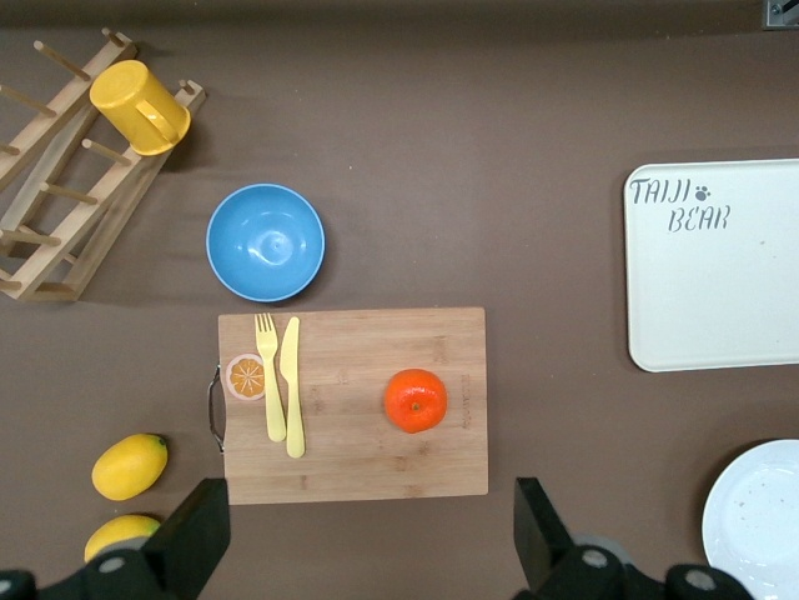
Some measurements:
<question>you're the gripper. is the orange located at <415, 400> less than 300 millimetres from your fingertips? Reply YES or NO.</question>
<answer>NO</answer>
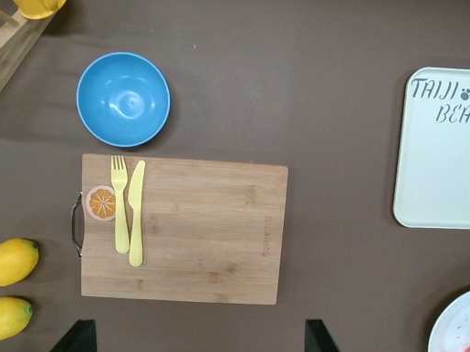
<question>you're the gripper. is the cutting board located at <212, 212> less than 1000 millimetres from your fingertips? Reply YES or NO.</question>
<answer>YES</answer>
